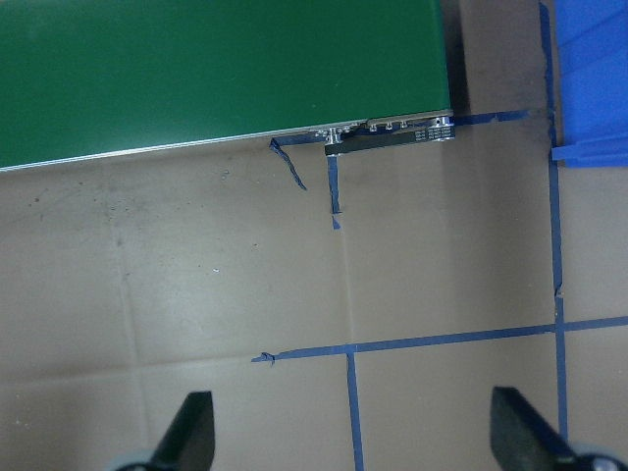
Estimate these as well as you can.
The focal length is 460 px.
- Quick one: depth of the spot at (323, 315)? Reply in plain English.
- Roughly 51.9 centimetres.
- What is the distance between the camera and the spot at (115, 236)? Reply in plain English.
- The depth is 51.1 centimetres.
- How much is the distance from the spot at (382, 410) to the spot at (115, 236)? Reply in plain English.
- 36.4 centimetres or so.
